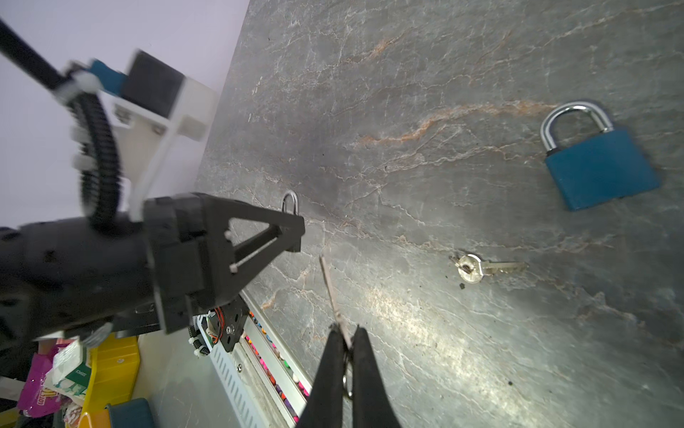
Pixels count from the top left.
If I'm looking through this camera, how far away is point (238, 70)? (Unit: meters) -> 0.501
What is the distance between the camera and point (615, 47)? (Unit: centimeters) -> 15.0
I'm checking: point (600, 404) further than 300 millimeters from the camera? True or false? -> False.
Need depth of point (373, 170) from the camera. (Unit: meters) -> 0.250
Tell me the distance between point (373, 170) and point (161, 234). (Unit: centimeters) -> 18.3
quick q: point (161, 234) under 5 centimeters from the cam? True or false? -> False.
